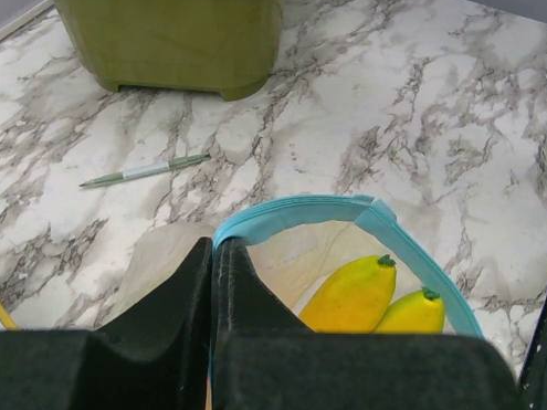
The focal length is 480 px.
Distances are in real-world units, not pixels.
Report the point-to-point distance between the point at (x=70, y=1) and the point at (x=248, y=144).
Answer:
0.229 meters
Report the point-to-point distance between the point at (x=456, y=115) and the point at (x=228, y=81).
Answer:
0.261 meters
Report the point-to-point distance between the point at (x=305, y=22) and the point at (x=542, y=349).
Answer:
0.474 meters
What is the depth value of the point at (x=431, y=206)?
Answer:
About 0.479 meters.
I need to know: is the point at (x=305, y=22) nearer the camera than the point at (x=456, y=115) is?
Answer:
No.
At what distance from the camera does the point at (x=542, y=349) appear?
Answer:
Roughly 0.401 meters.
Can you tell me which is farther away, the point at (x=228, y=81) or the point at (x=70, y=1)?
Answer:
Probably the point at (x=228, y=81).
